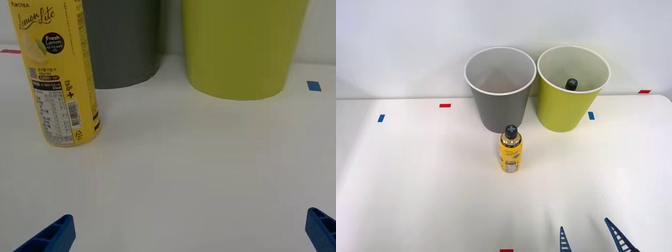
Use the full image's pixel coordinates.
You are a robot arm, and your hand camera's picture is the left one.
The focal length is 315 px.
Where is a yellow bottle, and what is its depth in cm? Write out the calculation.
Location: (54, 62)
Edges: (18, 43), (85, 26)
Apparent span = sqrt((85 - 18)^2 + (43 - 26)^2) = 69 px
Physical span ≈ 6.1 cm
Distance from the camera = focal length * physical span / apparent span = 315 * 6.1 / 69 = 27.8 cm
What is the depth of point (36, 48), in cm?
28.2
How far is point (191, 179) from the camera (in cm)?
31.0
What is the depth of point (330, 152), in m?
0.355
